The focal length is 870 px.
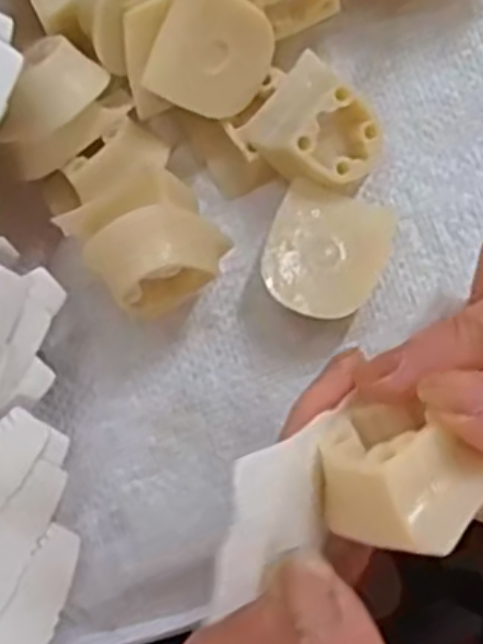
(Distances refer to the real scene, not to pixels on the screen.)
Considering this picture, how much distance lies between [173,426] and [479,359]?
144 mm

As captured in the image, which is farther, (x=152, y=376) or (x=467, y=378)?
(x=152, y=376)

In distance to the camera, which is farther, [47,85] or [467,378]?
[47,85]

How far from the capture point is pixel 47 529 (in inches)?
11.18

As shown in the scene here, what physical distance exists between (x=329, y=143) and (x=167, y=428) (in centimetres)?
11.4

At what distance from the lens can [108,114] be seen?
29.0 cm

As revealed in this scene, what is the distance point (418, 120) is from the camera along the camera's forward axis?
318 millimetres

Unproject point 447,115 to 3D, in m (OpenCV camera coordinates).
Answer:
(0.076, -0.076, 0.318)

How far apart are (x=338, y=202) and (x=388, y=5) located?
8.9cm

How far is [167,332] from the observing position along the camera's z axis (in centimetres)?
30.4

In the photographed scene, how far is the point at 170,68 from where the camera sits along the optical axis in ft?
0.906

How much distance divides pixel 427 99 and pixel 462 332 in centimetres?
16.4

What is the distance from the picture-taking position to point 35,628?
28.2 cm

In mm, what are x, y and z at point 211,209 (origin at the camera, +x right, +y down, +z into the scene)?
(-11, -41, 314)

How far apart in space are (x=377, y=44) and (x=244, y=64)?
0.062 metres

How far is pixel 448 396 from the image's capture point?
17.3 centimetres

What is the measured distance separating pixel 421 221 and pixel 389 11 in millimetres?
85

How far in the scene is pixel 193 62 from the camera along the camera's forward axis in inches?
11.06

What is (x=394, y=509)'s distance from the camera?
0.553ft

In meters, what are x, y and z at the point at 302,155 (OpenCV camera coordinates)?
(0.020, -0.056, 0.290)
